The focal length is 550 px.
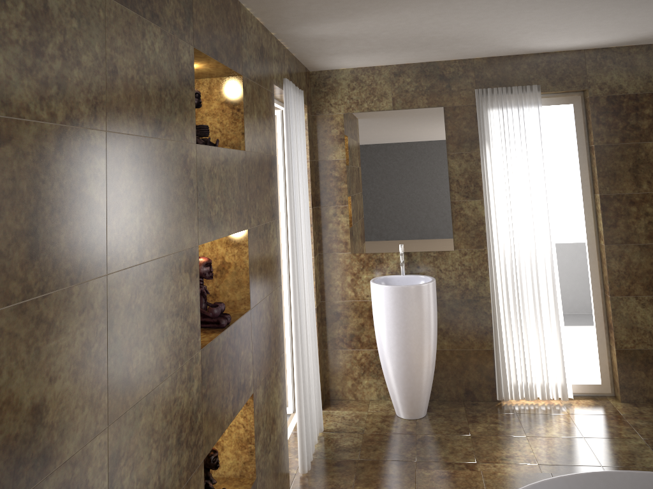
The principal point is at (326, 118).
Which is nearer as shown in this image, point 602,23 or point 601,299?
point 602,23

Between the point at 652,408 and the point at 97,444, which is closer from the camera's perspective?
the point at 97,444

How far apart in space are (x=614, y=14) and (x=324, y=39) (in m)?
1.70

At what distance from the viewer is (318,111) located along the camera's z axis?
4351mm

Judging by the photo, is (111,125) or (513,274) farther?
(513,274)

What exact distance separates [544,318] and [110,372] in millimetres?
3395

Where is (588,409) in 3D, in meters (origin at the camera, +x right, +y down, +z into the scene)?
(1.77, 1.97, 3.72)

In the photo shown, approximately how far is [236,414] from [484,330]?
7.75 feet

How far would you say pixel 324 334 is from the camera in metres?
4.17

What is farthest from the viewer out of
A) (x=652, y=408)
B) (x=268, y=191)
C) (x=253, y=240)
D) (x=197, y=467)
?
(x=652, y=408)

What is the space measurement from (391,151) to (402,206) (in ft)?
1.40

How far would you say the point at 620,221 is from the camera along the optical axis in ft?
12.9

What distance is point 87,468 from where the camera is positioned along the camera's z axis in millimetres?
1235

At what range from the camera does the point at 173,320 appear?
1706 mm

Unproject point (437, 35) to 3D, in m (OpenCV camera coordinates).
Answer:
(0.69, -0.52, 3.46)

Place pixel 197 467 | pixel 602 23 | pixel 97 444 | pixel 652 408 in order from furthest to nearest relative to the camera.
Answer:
1. pixel 652 408
2. pixel 602 23
3. pixel 197 467
4. pixel 97 444

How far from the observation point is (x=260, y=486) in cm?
245

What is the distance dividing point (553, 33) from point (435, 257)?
1799mm

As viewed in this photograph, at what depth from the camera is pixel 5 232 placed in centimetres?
104

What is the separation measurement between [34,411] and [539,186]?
3.64 m

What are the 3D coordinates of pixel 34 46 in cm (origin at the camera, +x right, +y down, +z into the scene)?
(-61, -15, 115)

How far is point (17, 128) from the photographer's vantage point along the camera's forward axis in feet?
3.57

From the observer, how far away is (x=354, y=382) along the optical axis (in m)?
4.10
